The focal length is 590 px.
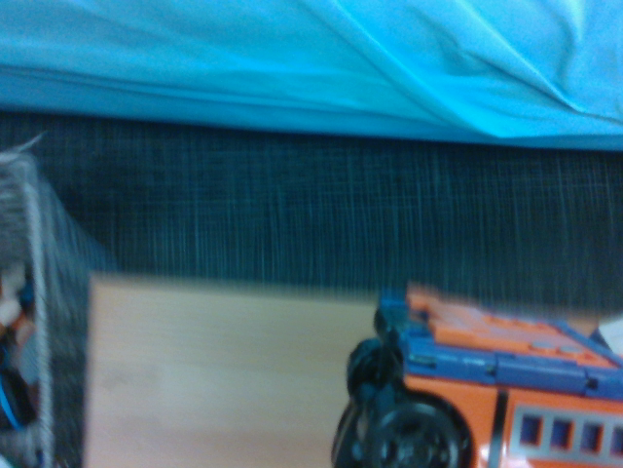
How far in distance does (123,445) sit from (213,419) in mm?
53

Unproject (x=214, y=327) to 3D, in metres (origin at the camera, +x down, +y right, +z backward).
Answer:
(0.060, -0.059, -0.357)

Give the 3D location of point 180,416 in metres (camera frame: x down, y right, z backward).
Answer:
(0.111, -0.078, -0.351)

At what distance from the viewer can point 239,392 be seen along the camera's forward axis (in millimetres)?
354

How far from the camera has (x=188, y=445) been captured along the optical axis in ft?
1.144

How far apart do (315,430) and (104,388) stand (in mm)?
127

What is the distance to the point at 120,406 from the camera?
0.350 m

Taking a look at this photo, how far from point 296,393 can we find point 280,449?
3.3cm

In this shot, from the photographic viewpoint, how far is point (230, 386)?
13.96 inches

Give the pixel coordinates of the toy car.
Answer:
(488, 399)

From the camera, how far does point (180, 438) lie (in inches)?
13.73

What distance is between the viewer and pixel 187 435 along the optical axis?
1.146 feet

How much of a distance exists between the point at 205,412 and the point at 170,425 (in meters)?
0.021

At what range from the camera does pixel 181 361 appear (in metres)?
0.354

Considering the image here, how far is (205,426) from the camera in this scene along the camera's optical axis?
0.351m
